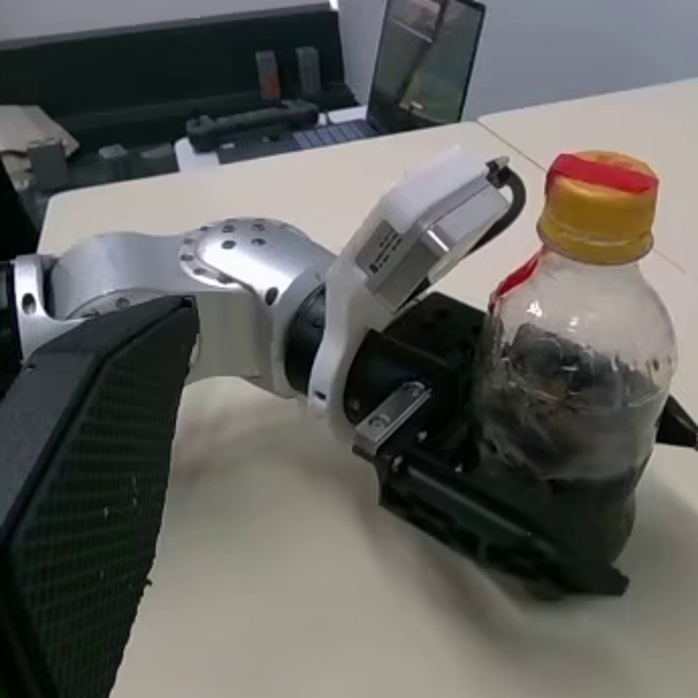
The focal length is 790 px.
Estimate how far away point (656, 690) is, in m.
0.257
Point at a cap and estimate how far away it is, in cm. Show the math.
Pixel: (599, 215)
Endpoints: (592, 263), (603, 153)
Span in pixels = √((603 - 592)² + (263 - 153)²) = 111 px
Physical span ≈ 3.2 cm
Distance = focal length × physical span / span in pixels = 790 × 3.2 / 111 = 22.8 cm
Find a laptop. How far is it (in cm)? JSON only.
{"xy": [431, 27], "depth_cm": 94.2}
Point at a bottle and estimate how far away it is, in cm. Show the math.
Pixel: (577, 365)
Endpoints: (487, 323), (673, 373)
Span in pixels = √((673 - 487)² + (373 - 323)²) = 193 px
Physical span ≈ 5.7 cm
Distance = focal length × physical span / span in pixels = 790 × 5.7 / 193 = 23.3 cm
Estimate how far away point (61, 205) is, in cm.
72.5
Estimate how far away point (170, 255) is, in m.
0.302
